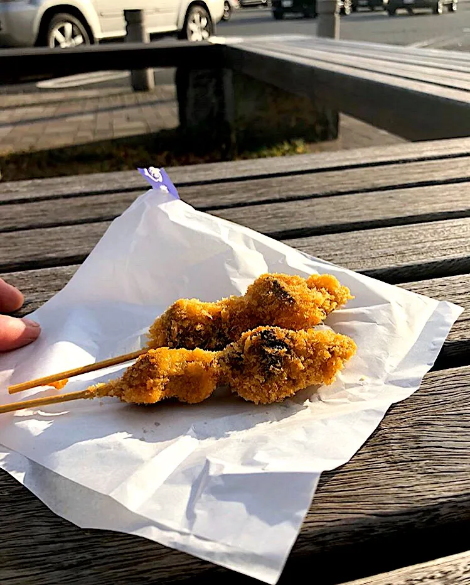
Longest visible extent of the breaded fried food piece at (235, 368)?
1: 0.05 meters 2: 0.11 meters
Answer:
2
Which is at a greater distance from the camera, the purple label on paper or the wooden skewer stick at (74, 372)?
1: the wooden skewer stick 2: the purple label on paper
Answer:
2
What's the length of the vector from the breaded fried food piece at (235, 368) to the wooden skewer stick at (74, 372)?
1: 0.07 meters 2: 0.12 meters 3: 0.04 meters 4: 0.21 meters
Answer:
1
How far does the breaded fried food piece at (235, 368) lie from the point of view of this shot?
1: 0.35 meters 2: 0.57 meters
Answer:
1
